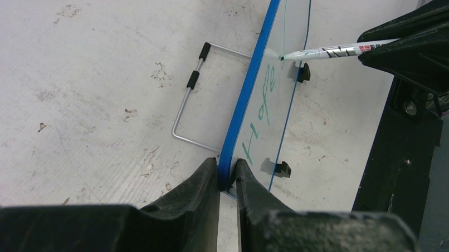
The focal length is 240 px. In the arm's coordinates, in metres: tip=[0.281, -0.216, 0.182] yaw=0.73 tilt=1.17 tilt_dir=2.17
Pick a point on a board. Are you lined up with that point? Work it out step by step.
Board: pixel (256, 129)
Going straight down, the gripper lands at: (226, 163)
Offset right in the picture ≈ 0.022 m
Offset up in the picture ≈ 0.026 m
Picture right, in the arm's axes = (cos(yaw), sin(yaw)) = (cos(0.73), sin(0.73)) = (0.745, 0.667)
Picture up, in the arm's axes = (-sin(yaw), cos(yaw)) = (-0.667, 0.745)
Move = offset right × picture right + offset up × picture up = 0.022 × (0.745, 0.667) + 0.026 × (-0.667, 0.745) = (-0.001, 0.034) m
Goal = tip + move = (0.281, -0.216) + (-0.001, 0.034) = (0.280, -0.182) m
Length of the move = √((-0.001)² + 0.034²) = 0.034 m
Lined up (within 0.02 m)? 0.034 ≥ 0.02, so no
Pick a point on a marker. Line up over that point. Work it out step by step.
Marker: pixel (353, 49)
Going straight down, the gripper lands at: (226, 163)
Offset right in the picture ≈ 0.106 m
Offset up in the picture ≈ 0.101 m
Picture right, in the arm's axes = (cos(yaw), sin(yaw)) = (cos(0.73), sin(0.73)) = (0.745, 0.667)
Picture up, in the arm's axes = (-sin(yaw), cos(yaw)) = (-0.667, 0.745)
Move = offset right × picture right + offset up × picture up = 0.106 × (0.745, 0.667) + 0.101 × (-0.667, 0.745) = (0.012, 0.146) m
Goal = tip + move = (0.281, -0.216) + (0.012, 0.146) = (0.293, -0.070) m
Length of the move = √(0.012² + 0.146²) = 0.146 m
Lined up before moving (within 0.02 m)? 0.146 ≥ 0.02, so no
